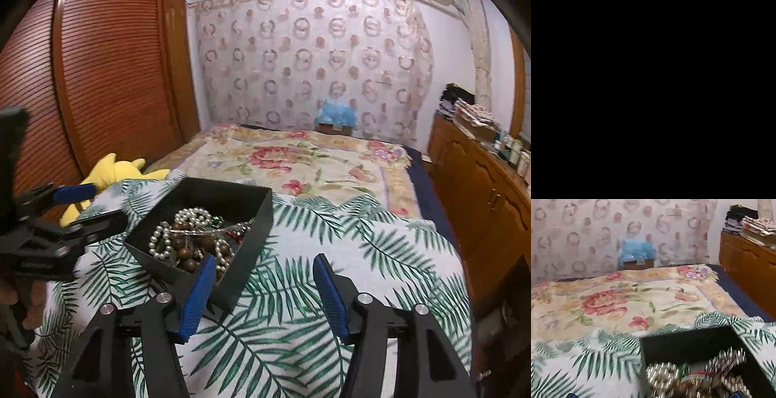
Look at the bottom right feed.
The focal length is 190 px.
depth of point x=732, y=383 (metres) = 0.19
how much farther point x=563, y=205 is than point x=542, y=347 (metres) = 1.02
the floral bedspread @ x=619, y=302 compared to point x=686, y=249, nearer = floral bedspread @ x=619, y=302
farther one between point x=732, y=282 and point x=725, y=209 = point x=725, y=209
